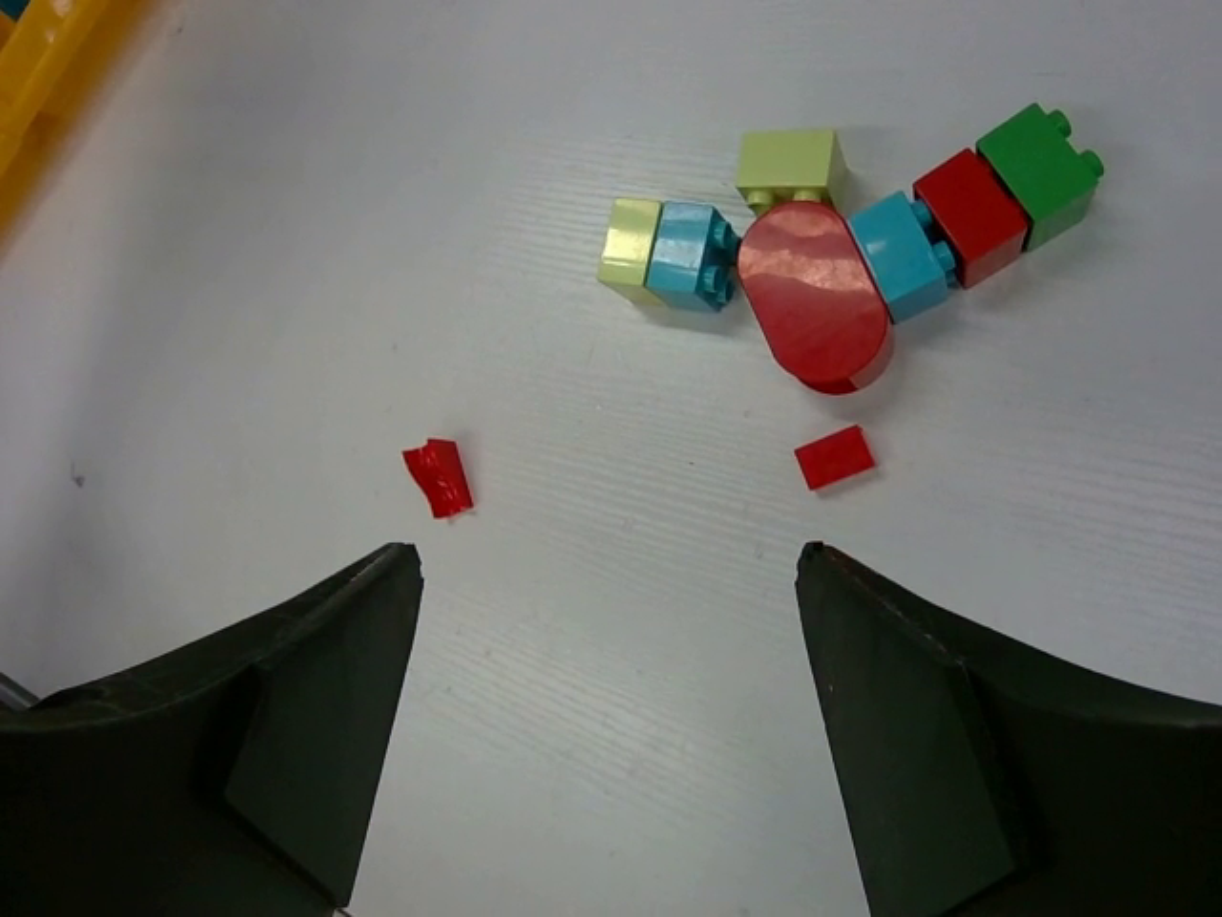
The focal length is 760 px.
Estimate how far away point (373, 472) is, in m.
0.357
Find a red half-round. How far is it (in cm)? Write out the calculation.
Pixel: (816, 304)
Opposite edges: (761, 324), (868, 274)
Span in pixels = √((868 - 761)² + (324 - 274)²) = 118 px
Actual span ≈ 3.7 cm
Depth = focal length × actual span / span in pixels = 760 × 3.7 / 118 = 23.8 cm
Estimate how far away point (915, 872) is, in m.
0.091
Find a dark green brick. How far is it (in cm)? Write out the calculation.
Pixel: (1045, 172)
Opposite edges: (1010, 119), (1075, 223)
Span in pixels = √((1075 - 1010)² + (223 - 119)²) = 123 px
Actual span ≈ 3.8 cm
Depth = focal length × actual span / span in pixels = 760 × 3.8 / 123 = 23.5 cm
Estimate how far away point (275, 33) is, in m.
0.403
